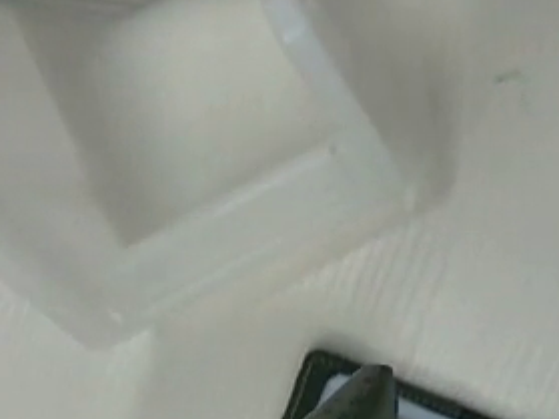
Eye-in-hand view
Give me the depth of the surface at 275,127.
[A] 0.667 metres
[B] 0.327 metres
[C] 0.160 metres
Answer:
B
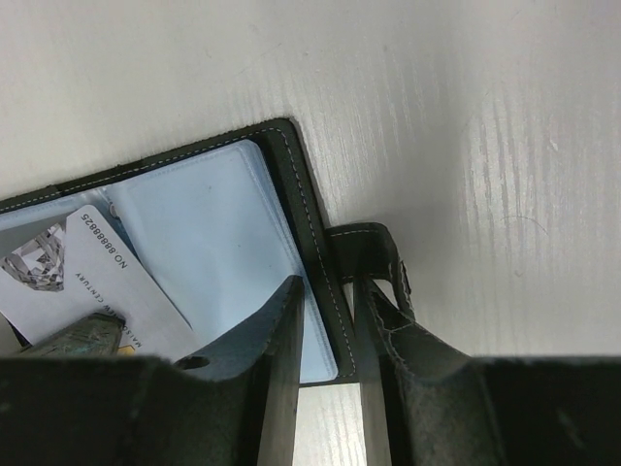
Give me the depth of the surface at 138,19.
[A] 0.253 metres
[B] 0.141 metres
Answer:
B
